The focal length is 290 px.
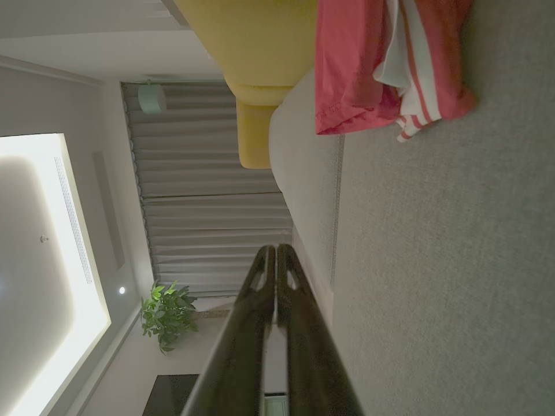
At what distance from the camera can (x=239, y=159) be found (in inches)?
146.24

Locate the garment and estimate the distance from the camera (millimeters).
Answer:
(365, 64), 172 millimeters

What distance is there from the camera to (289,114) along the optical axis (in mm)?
1120

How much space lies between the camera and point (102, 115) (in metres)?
3.327

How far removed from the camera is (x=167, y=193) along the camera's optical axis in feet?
12.394

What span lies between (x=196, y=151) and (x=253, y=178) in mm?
796

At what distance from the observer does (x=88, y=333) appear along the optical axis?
2.797 metres

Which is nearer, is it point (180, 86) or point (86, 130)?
point (86, 130)

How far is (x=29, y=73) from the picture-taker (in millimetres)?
2242

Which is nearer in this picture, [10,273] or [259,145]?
[10,273]

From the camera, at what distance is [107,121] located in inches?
133.49

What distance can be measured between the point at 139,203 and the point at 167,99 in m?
1.337

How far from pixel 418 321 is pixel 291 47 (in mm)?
688

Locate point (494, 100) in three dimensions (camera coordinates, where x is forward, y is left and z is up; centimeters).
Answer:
(13.9, -10.4, 5.2)

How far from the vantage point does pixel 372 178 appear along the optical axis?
0.897 ft

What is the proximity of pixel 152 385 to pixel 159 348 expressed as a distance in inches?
18.41

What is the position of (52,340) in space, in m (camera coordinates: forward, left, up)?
(2.302, 1.952, -1.147)

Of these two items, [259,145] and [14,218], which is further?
[259,145]
